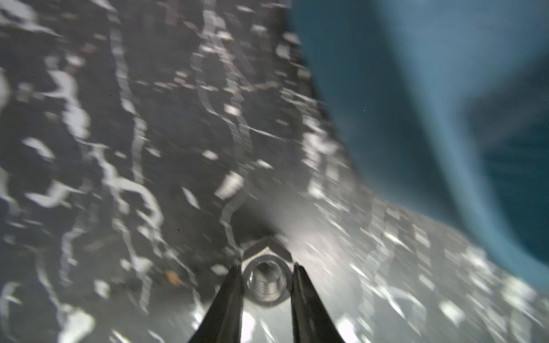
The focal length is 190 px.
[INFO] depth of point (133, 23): 90 mm
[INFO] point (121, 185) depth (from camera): 93 mm
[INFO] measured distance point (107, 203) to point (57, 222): 23 mm
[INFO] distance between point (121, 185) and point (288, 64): 102 mm
